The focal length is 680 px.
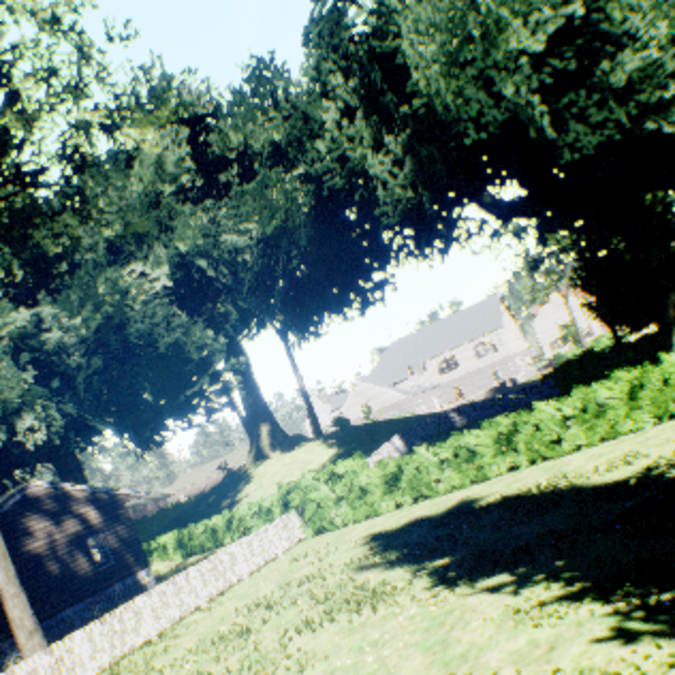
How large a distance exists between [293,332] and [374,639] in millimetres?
45998

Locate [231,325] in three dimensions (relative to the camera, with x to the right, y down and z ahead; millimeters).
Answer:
(-8267, -633, 52121)

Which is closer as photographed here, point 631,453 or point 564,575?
point 564,575

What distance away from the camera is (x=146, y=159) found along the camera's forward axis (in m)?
40.9

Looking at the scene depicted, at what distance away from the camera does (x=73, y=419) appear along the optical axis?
37346 millimetres

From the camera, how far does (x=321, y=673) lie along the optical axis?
1074 centimetres

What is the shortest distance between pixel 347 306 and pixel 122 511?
26.5 m

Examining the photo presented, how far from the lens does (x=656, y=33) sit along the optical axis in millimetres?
26097

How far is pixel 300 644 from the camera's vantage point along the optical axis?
12921 millimetres

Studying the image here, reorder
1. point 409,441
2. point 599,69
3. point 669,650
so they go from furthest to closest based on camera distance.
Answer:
point 409,441 → point 599,69 → point 669,650

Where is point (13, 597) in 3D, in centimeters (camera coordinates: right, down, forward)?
(-880, 705, 1705)

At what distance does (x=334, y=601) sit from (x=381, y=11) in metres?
25.8

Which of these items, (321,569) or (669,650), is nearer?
(669,650)

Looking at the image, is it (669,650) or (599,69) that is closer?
(669,650)

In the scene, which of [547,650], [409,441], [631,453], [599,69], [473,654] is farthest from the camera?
[409,441]

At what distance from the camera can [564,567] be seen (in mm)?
11675

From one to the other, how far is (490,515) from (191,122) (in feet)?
127

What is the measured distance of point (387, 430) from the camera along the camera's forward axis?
5071 cm

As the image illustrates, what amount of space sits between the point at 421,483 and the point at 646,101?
15.2m

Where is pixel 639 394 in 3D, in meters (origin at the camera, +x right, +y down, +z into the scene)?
(9.32, 1.94, 22.32)

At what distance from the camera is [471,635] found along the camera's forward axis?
10.1m

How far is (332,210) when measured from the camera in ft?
144

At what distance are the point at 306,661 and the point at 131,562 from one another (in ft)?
72.1
